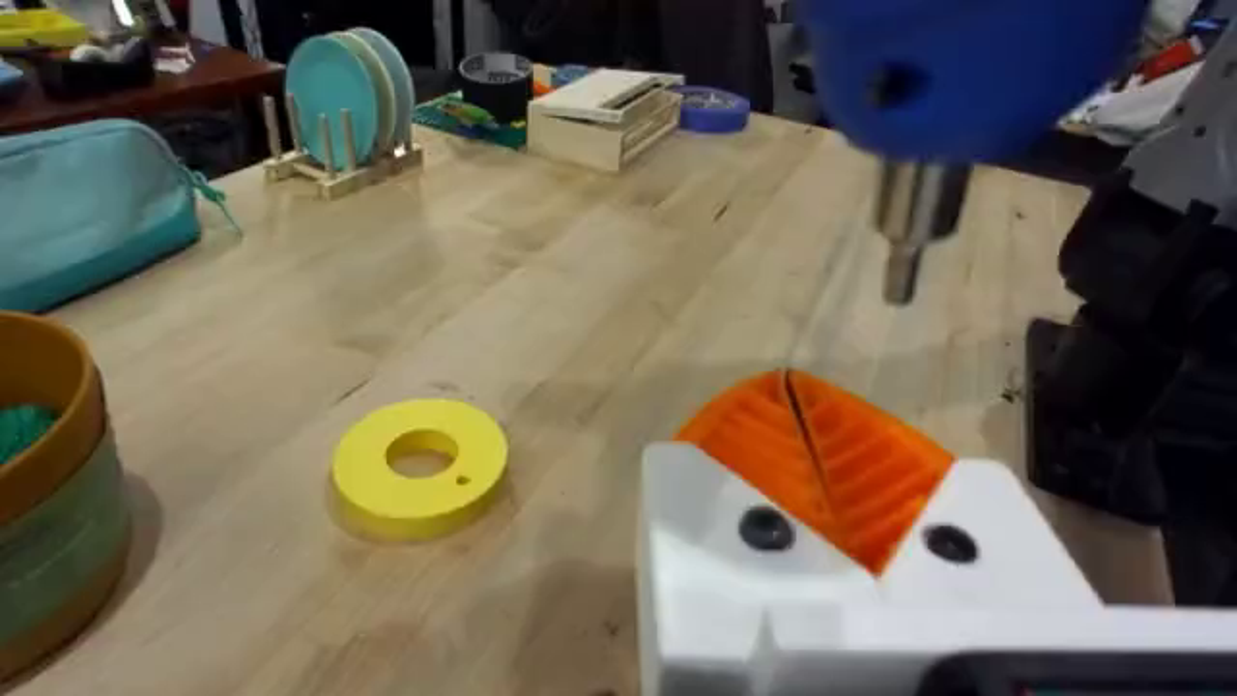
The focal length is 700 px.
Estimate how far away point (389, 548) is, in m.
0.34
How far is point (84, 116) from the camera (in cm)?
108.8
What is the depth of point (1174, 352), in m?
0.36
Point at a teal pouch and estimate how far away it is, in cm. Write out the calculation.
Pixel: (87, 203)
Edges: (101, 120), (101, 287)
Apparent span = 287 - 120 = 167 px
Real span ~ 12.0 cm
Distance from the camera = focal length * real span / apparent span = 700 * 12.0 / 167 = 50.3 cm
